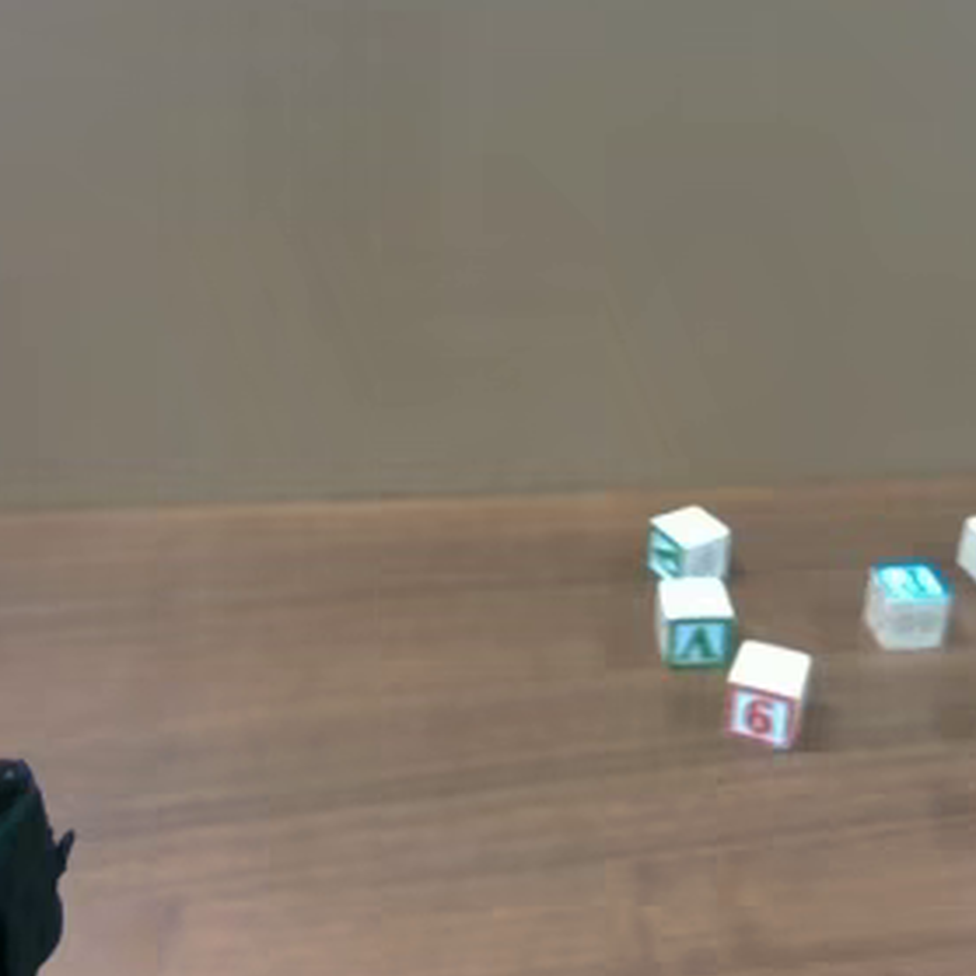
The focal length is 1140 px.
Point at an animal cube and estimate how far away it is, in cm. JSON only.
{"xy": [771, 666], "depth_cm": 48.6}
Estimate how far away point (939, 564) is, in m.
0.618
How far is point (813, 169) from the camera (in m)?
0.612
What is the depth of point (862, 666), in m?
0.535
